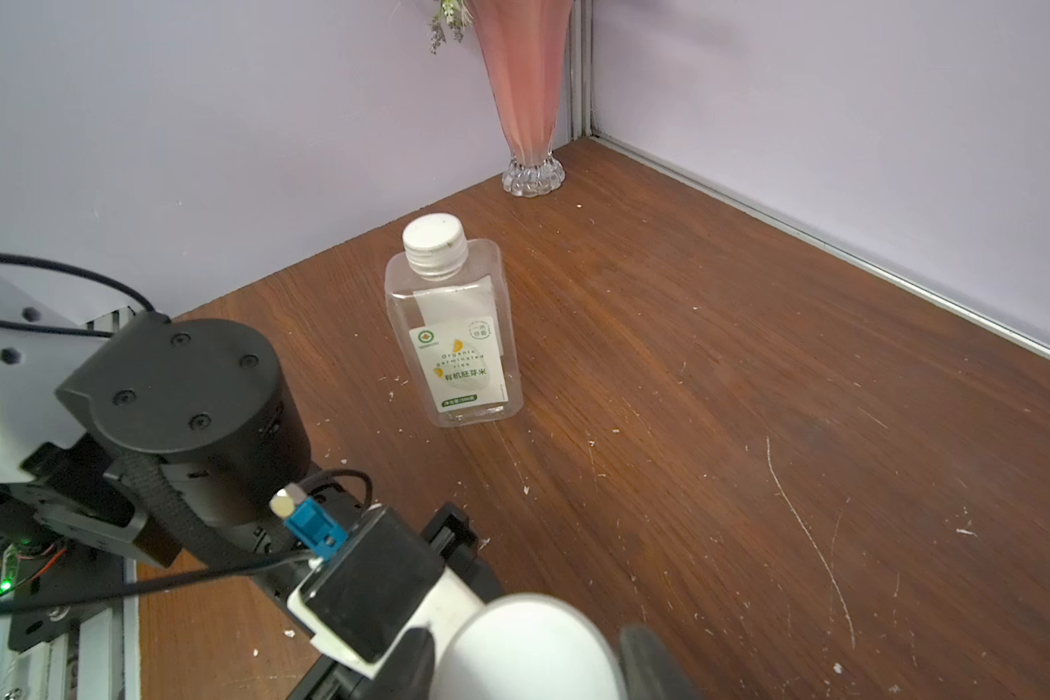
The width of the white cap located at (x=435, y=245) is 3.8 centimetres.
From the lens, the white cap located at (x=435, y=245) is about 27.7 centimetres away.
